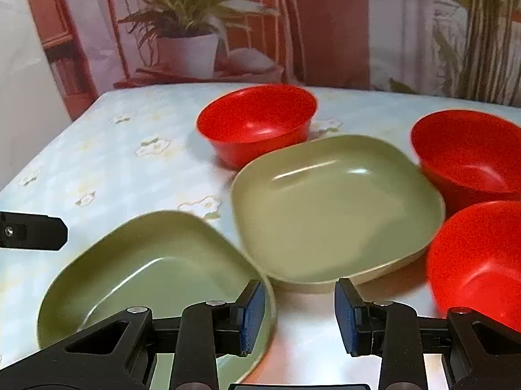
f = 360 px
Q: distance camera the red bowl at [514, 262]
Use mm. Return JSON.
A: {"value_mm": 213}
Q: Teleop here, how wide is the tan plate at [322, 211] so I can set the jaws? Use mm. Return JSON.
A: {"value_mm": 149}
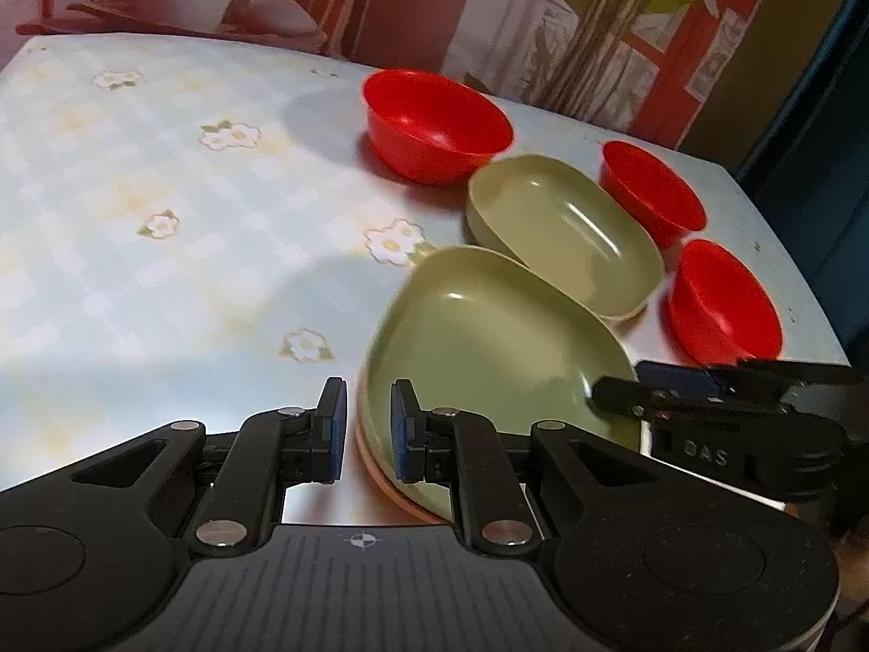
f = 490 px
Q: distance camera the olive green plate at [533, 209]
Use mm. Return JSON.
A: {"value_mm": 362}
Q: Teleop here, how wide is the red bowl at [454, 124] so I can set the jaws? Use mm. Return JSON.
A: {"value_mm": 102}
